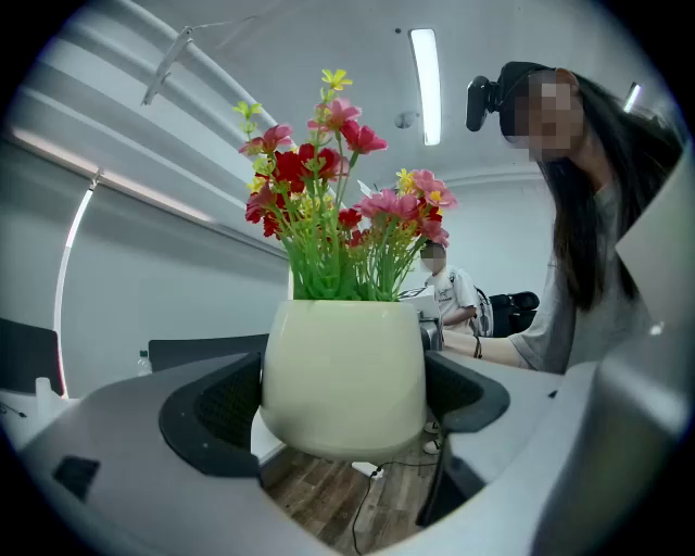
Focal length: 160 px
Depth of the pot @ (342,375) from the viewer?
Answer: 6 cm
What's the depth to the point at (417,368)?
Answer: 7 cm
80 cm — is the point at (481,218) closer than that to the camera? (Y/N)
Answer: N
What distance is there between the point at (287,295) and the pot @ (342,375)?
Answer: 165 cm
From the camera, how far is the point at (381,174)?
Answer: 209 cm
